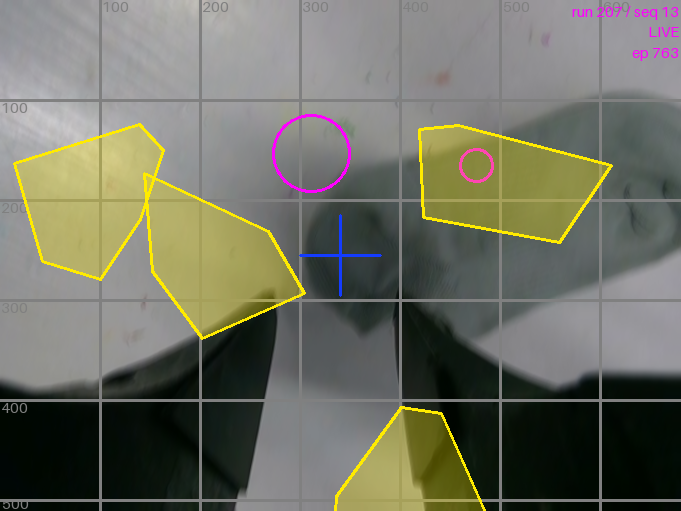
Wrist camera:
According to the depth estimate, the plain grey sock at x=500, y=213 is 16.5 cm from the camera.
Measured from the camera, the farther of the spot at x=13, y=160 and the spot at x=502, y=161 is the spot at x=502, y=161.
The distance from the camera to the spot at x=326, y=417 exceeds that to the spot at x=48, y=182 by 5.8 cm.
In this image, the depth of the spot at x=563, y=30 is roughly 14.9 cm.
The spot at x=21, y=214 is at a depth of 13.0 cm.
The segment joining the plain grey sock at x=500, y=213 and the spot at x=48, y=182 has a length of 15.8 cm.
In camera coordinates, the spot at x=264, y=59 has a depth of 13.1 cm.
